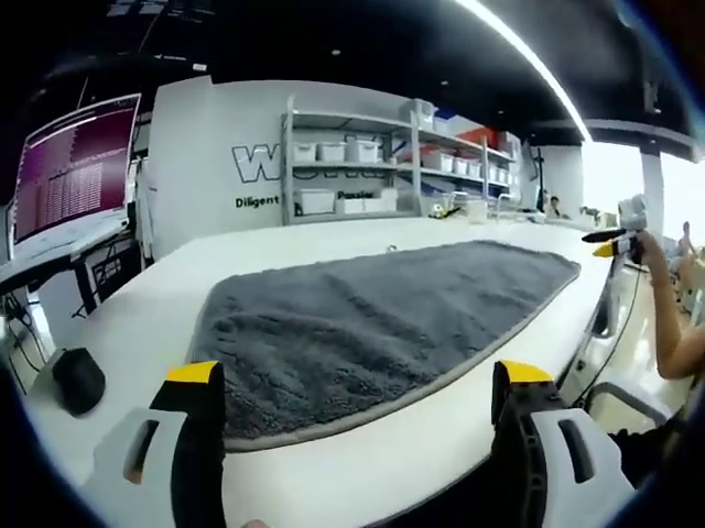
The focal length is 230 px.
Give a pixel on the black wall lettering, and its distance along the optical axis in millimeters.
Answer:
(256,164), 2405 millimeters

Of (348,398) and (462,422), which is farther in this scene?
(348,398)

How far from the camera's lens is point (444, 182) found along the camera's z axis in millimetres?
3627

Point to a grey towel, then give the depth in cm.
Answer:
[375, 325], 21.8 cm

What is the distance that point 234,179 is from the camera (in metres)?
2.338

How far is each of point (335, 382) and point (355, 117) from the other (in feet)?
8.716

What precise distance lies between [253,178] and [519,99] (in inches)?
171.04

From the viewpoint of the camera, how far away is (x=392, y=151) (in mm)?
3034

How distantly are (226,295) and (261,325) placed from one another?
0.112 meters

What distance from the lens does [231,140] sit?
86.08 inches

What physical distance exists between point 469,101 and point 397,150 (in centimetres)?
172.7

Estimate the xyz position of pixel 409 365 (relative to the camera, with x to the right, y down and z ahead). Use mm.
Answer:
(39, 76, 157)

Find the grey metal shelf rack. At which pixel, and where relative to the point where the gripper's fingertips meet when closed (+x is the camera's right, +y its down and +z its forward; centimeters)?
(364,154), offset (8.3, -121.2, 219.2)

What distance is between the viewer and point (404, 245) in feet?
1.903

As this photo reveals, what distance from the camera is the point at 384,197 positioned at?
275.7 cm

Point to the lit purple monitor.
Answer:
(72, 171)

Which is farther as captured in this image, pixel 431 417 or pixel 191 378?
pixel 431 417

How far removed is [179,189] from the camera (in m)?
1.991

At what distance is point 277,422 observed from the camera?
0.107 meters

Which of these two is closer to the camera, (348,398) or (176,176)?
(348,398)

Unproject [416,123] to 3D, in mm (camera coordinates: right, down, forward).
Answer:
(736, -1697, 2417)

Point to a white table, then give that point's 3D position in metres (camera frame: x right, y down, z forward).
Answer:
(264, 260), at (-0.198, -0.006, 0.477)
